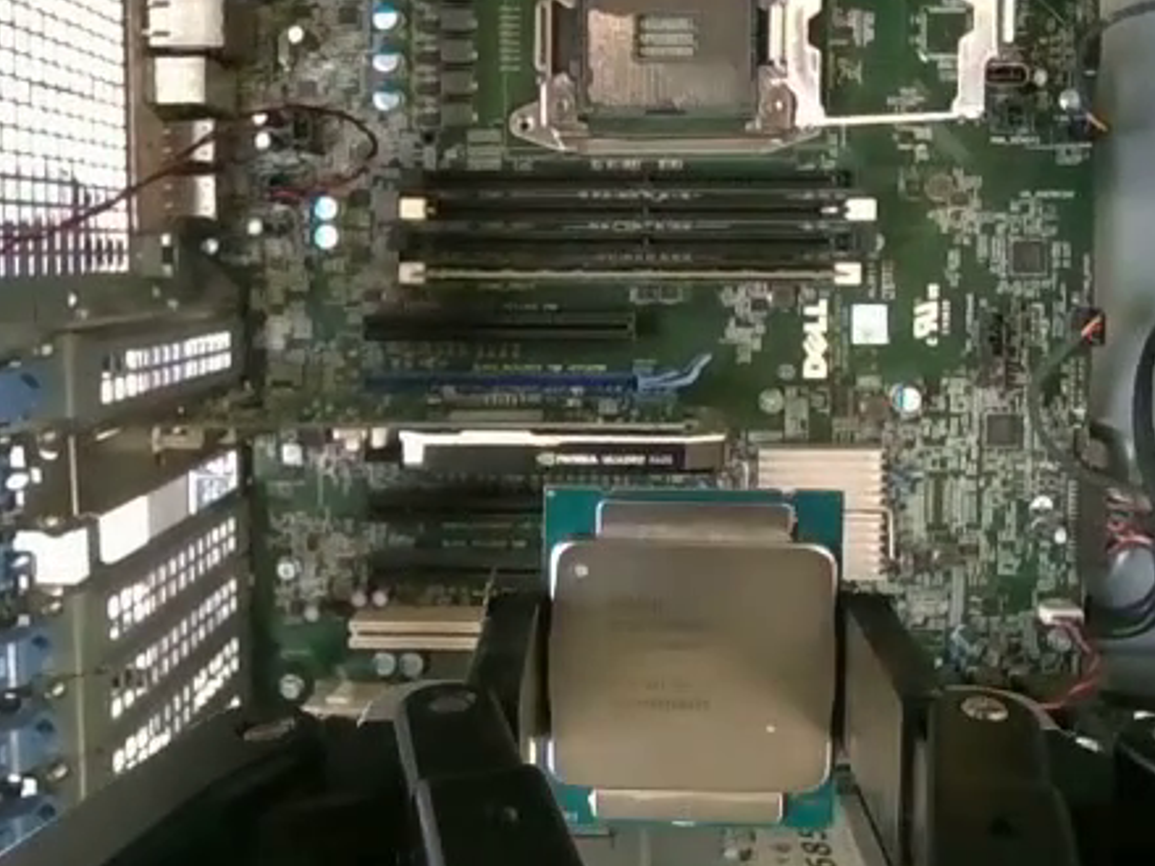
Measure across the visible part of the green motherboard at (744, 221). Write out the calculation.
Physical span ≈ 28.1 cm
Edge pixels: (251, 236), (1091, 212)
Apparent span = √((1091 − 251)² + (236 − 212)²) = 840 px
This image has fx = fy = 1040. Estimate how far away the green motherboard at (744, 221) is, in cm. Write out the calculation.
Distance from the camera = focal length × physical span ÷ apparent span = 1040 × 28.1 ÷ 840 = 34.8 cm
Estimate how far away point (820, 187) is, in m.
0.34
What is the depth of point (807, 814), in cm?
15.9
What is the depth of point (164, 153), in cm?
32.7
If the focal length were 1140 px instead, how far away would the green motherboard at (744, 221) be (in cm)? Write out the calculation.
Distance from the camera = focal length × physical span ÷ apparent span = 1140 × 28.1 ÷ 840 = 38.1 cm
